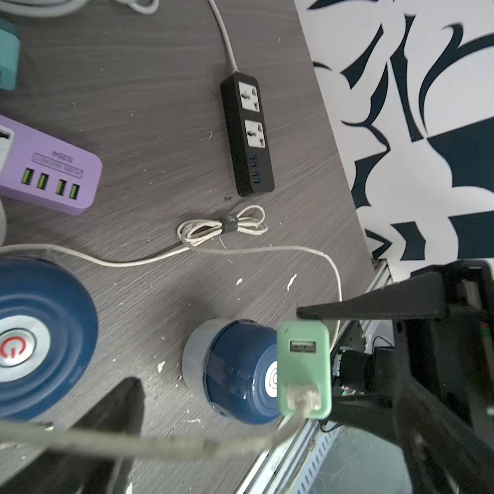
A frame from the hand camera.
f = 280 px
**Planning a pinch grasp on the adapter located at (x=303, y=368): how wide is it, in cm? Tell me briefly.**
To grasp the adapter located at (x=303, y=368), the gripper must open about 2.4 centimetres.

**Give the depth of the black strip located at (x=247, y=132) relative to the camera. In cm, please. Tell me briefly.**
The depth of the black strip located at (x=247, y=132) is 38.4 centimetres.

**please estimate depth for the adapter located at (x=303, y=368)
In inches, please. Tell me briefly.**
The adapter located at (x=303, y=368) appears at a camera distance of 5.0 inches.

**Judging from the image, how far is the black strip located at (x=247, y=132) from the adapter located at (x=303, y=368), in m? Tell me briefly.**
Straight-line distance, the black strip located at (x=247, y=132) to the adapter located at (x=303, y=368): 0.325 metres.

